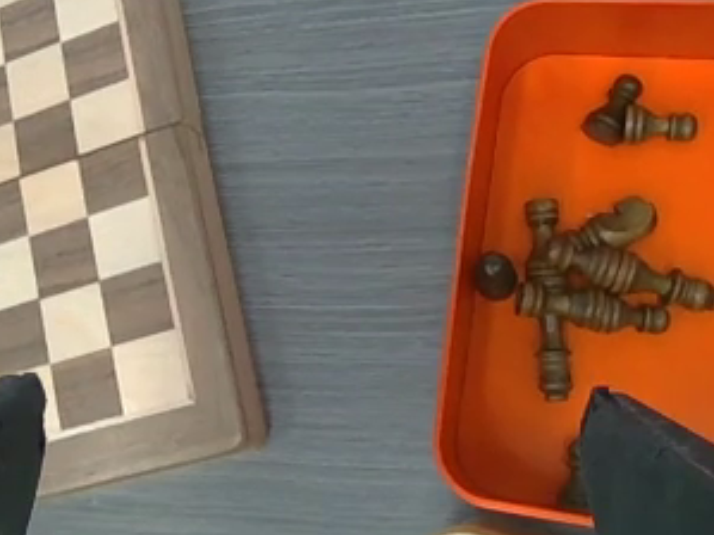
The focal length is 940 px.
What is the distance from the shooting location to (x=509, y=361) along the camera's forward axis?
0.375 metres

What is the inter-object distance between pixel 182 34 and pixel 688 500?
1.202 ft

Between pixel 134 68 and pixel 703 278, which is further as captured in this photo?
pixel 134 68

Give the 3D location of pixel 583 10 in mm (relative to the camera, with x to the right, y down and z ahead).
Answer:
(82, -93, 345)

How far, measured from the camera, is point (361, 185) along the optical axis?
0.408 m

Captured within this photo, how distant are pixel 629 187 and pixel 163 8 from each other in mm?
218

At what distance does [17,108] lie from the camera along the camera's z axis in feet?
1.414

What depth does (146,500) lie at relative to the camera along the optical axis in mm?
407

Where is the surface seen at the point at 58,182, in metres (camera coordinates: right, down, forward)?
(-0.135, -0.038, 0.418)

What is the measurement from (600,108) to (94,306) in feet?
0.743

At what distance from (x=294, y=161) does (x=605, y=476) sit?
0.298 metres

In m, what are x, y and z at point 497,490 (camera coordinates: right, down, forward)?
(0.055, 0.088, 0.367)

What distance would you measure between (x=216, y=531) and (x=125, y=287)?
0.112 m

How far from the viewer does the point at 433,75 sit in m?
0.409

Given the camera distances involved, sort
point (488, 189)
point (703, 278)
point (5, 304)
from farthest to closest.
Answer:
point (5, 304)
point (488, 189)
point (703, 278)

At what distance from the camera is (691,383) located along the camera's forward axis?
1.172ft

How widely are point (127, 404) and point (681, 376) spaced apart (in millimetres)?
223

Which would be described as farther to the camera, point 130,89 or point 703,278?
point 130,89

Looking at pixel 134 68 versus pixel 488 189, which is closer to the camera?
pixel 488 189

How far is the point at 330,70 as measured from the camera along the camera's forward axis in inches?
16.59

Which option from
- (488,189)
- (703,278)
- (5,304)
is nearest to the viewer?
(703,278)

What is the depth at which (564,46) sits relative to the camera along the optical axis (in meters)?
0.381

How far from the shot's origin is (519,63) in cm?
38.8
